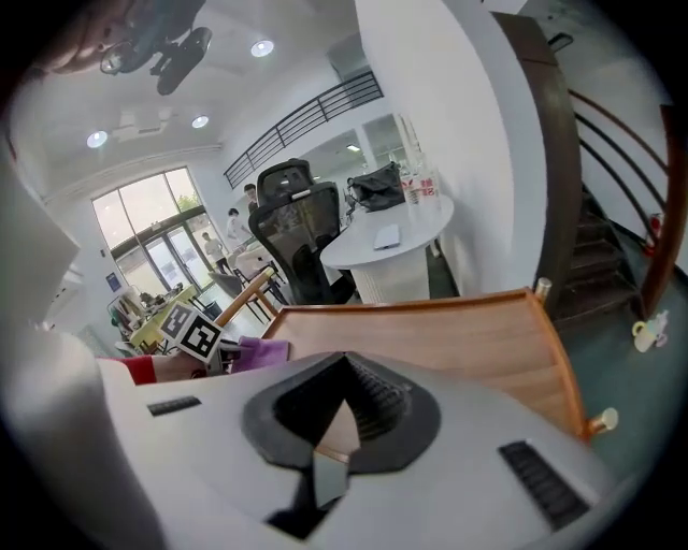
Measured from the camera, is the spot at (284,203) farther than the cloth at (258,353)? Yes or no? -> Yes.
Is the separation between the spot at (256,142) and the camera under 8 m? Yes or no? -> Yes.
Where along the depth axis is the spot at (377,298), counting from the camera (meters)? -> 0.512 m.
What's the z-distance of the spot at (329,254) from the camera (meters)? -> 0.522 m.
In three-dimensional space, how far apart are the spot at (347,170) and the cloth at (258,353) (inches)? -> 184.0 in.
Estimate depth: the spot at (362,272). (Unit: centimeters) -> 48.4 cm.
